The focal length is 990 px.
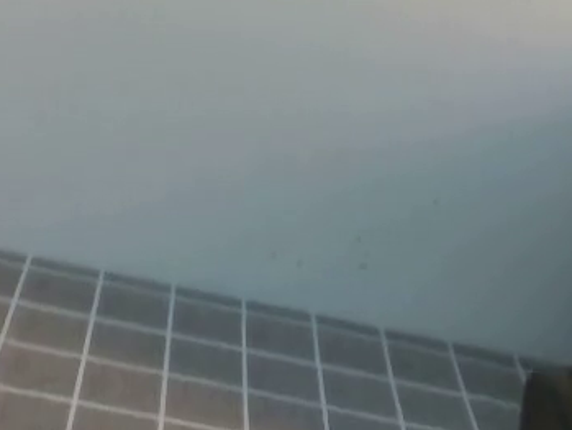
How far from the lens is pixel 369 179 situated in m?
0.649

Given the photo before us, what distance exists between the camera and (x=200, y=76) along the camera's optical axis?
0.605 metres

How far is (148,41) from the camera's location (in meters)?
0.591

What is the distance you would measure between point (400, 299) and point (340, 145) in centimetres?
12.9

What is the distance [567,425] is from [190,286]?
0.593m

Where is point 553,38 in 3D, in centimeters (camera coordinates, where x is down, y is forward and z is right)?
(-10.6, 60.9, 16.0)

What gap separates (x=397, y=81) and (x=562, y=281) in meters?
0.194

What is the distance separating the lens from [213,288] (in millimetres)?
684

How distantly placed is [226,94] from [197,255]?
12.0 centimetres

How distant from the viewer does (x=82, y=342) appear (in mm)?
601

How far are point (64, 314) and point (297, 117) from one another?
19.2 cm

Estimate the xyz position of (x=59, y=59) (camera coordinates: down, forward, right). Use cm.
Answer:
(-9.5, 59.3, -13.8)

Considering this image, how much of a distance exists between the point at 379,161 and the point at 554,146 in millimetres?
110

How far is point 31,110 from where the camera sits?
23.97 inches

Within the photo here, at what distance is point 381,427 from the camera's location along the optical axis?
2.000ft

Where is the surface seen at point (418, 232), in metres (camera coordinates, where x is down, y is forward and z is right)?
(0.011, 0.671, 0.088)

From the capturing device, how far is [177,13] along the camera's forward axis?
0.584m

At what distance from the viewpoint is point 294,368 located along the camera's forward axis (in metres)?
0.637
